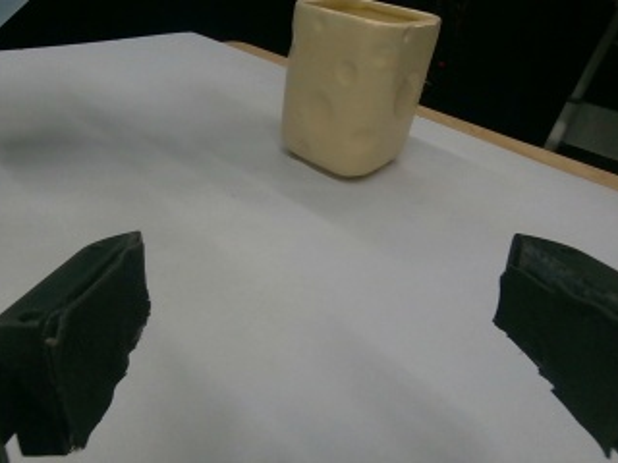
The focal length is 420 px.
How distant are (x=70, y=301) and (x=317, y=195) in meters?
0.24

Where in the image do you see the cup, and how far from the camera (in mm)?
(360,81), 274 mm

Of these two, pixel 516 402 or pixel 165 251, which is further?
pixel 165 251

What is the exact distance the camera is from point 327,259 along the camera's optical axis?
0.24m

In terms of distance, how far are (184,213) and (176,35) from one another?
46.7 cm

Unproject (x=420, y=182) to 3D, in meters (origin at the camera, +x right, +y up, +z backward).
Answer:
(0.086, 0.039, -0.337)

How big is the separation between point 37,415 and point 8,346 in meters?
0.01

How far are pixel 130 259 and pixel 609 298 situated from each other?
8.2 centimetres

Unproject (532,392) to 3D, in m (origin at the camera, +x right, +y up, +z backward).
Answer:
(0.097, -0.070, -0.190)

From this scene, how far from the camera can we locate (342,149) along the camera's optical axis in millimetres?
302

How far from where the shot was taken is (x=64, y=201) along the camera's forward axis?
25.1cm

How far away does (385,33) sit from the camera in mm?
256

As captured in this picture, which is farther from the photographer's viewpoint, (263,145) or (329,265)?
(263,145)

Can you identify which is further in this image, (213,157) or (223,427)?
(213,157)

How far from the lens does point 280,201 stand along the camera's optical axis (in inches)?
11.22

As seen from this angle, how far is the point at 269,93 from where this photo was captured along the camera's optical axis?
1.504 ft

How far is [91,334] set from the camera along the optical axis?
0.07 meters

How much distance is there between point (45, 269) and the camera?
202 mm
